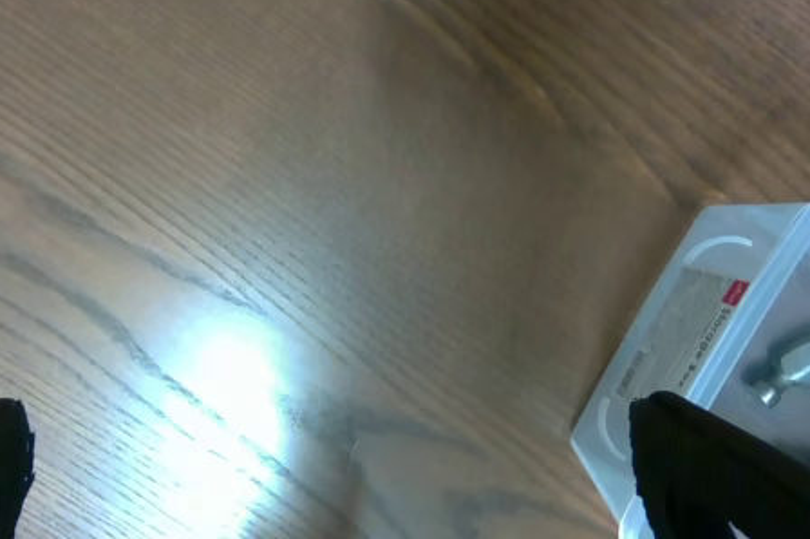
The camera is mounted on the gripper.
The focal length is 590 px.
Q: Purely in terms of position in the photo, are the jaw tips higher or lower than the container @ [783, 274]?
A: lower
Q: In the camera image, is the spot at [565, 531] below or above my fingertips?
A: below
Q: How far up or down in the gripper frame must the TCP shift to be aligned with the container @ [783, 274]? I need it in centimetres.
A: down 5.5 cm
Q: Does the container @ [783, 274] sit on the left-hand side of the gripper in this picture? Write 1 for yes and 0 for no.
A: 0
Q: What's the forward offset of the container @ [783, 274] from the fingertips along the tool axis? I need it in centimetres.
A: 13.4 cm
